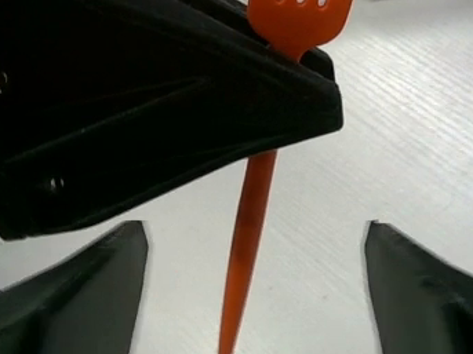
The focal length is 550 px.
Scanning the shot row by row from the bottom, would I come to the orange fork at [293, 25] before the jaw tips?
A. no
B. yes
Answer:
A
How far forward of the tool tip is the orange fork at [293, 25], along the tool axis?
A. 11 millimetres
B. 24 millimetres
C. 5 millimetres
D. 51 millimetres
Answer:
B
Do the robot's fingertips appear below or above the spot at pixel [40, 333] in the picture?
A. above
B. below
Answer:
A
